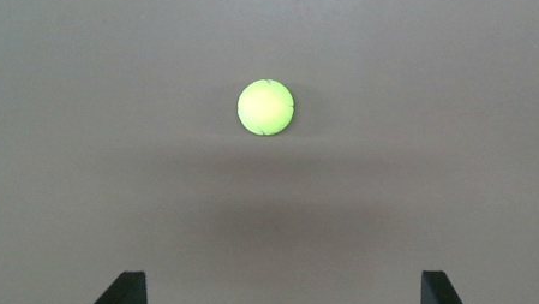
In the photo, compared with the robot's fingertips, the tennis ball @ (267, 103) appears higher.
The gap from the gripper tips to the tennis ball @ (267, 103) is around 379 millimetres.
